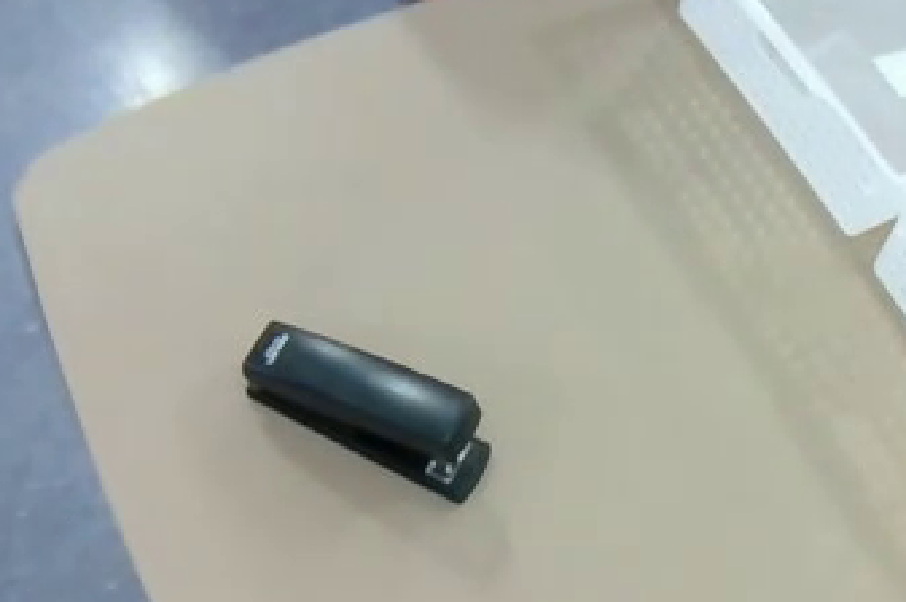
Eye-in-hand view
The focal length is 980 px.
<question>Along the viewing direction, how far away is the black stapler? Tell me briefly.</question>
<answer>The range from the camera to the black stapler is 406 millimetres.</answer>
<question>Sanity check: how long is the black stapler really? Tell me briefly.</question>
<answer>The length of the black stapler is about 122 millimetres.</answer>
